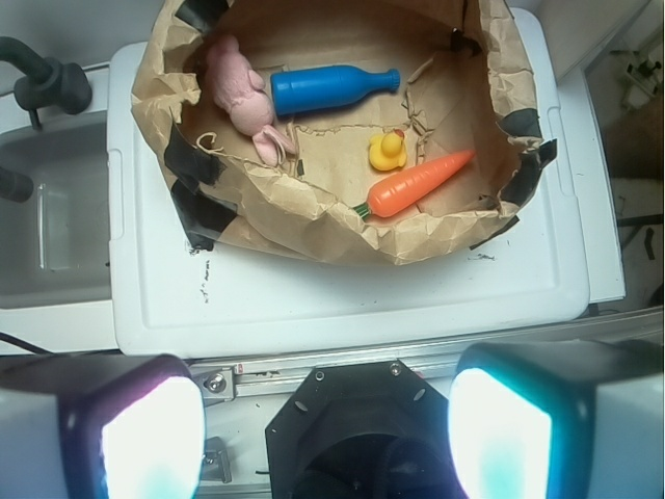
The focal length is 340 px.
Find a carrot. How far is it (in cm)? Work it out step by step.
Location: (422, 182)
Endpoints: (369, 207), (474, 154)
Apparent size = sqrt((474 - 369)**2 + (207 - 154)**2) = 118 px
Actual size ~ 10.0 cm
Depth = focal length * actual size / apparent size = 340 * 10.0 / 118 = 28.8 cm
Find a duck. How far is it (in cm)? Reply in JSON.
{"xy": [386, 153], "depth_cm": 28.4}
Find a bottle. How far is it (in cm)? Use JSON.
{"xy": [334, 87], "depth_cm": 27.9}
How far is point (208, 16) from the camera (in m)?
0.213
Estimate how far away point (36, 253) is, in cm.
32.2
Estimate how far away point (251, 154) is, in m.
0.304
